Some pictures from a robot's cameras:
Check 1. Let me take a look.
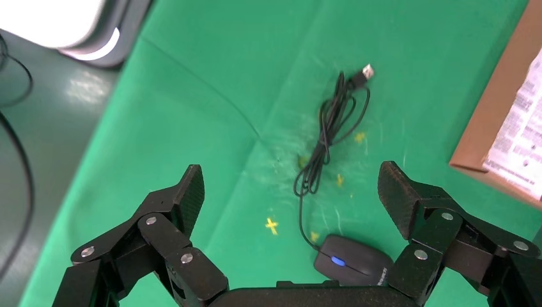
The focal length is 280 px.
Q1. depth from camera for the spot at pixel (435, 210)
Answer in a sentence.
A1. The range from the camera to the spot at pixel (435, 210) is 4.0 in.

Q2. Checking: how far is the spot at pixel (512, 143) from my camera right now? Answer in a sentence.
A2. The z-distance from the camera to the spot at pixel (512, 143) is 14.8 in.

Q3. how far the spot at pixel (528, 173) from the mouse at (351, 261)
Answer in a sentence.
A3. The spot at pixel (528, 173) and the mouse at (351, 261) are 11.1 in apart.

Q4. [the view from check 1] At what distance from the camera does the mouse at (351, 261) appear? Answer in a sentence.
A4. The distance between the camera and the mouse at (351, 261) comes out to 13.6 in.

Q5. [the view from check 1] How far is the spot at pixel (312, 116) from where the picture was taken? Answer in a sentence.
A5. Relative to the camera, the spot at pixel (312, 116) sits at a depth of 12.6 in.

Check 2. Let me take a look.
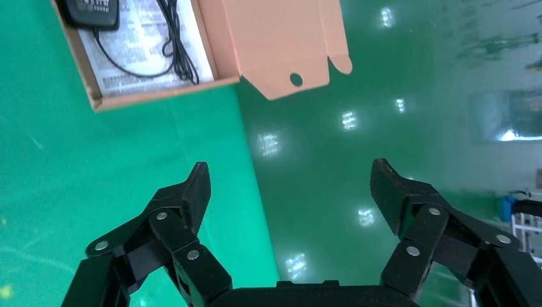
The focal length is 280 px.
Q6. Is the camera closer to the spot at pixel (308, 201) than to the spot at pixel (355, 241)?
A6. yes

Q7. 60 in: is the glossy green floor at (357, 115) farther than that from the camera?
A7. no

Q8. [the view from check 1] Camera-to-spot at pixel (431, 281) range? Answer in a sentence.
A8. The spot at pixel (431, 281) lies at roughly 2.9 in from the camera.

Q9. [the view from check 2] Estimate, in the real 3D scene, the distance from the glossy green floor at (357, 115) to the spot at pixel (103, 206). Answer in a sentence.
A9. distance from the glossy green floor at (357, 115) to the spot at pixel (103, 206) is roughly 19.5 in

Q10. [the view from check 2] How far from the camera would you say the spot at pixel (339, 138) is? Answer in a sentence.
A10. The estimated depth of the spot at pixel (339, 138) from the camera is 23.3 in.

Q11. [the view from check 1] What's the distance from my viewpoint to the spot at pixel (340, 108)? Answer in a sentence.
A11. Measured from the camera, the spot at pixel (340, 108) is 12.6 in away.

